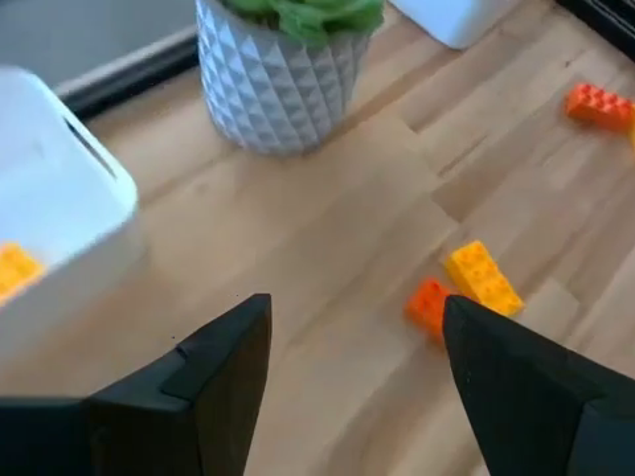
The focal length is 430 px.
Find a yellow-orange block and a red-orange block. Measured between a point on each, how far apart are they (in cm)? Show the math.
Yellow-orange block: at (9, 270), depth: about 27.5 cm
Red-orange block: at (597, 107), depth: about 46.0 cm
Offset in the image plane: about 52.5 cm
Depth offset = 46.0 - 27.5 = 18.5 cm
Straight-line distance = sqrt(offset in the image plane^2 + depth offset^2) = sqrt(52.5^2 + 18.5^2) = 55.7 cm
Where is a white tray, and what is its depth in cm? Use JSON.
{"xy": [12, 177], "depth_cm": 32.3}
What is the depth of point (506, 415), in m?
0.078
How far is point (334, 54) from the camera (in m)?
0.285
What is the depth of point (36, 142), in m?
0.321
